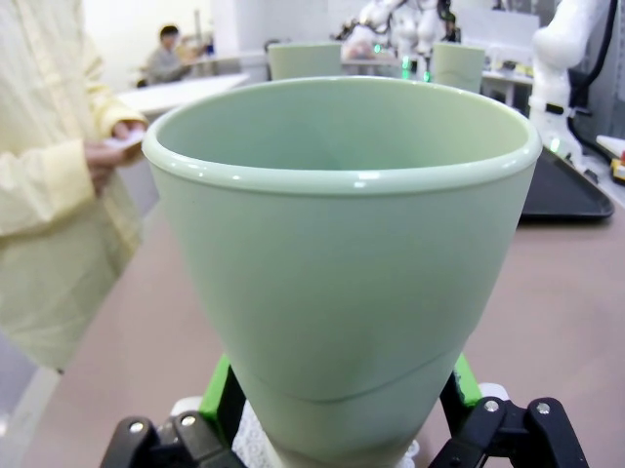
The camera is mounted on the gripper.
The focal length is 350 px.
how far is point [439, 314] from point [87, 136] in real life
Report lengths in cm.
About 57.1 centimeters.
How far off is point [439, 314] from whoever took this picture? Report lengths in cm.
About 6.5 centimeters.
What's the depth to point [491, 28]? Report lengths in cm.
About 185.6 centimeters.
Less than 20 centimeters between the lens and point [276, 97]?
Yep.
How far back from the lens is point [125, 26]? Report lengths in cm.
About 379.6 centimeters.
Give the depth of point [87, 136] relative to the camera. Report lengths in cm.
About 46.0 centimeters.
